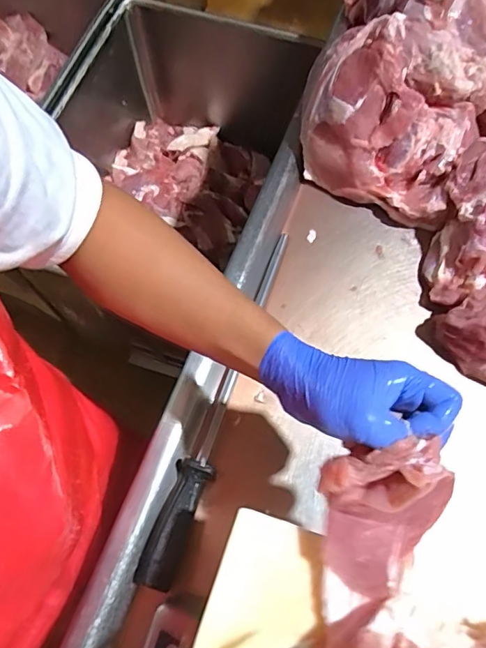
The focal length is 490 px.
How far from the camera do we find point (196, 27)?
3.615 ft

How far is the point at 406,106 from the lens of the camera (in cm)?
55.0

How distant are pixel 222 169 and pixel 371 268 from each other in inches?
27.01

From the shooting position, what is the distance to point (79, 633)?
1.507 feet

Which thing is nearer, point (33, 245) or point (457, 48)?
point (33, 245)

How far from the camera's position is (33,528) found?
335 mm

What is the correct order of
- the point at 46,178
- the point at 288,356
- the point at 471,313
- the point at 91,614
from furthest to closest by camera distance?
the point at 471,313 > the point at 91,614 > the point at 288,356 > the point at 46,178

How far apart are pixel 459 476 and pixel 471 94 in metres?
0.469

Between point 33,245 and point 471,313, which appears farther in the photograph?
point 471,313

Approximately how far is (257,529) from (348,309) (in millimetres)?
303

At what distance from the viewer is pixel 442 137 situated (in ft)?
1.886

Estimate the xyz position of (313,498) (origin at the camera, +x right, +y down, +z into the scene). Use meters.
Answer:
(0.076, 0.184, 0.524)

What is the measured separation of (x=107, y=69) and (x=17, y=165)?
97.2cm

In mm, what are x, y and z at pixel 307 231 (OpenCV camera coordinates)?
(84, -120, 626)

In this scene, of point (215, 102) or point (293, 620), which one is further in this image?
point (215, 102)

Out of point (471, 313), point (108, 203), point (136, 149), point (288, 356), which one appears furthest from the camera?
point (136, 149)

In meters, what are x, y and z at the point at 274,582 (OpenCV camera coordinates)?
(0.025, 0.192, 0.372)

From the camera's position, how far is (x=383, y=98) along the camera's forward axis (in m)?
0.557

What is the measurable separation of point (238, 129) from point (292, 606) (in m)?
1.126

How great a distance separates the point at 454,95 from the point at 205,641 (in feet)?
2.074

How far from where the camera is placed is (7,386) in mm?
258

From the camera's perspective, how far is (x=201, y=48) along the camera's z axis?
1.136 meters

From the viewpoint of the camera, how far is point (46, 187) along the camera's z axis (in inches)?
12.56
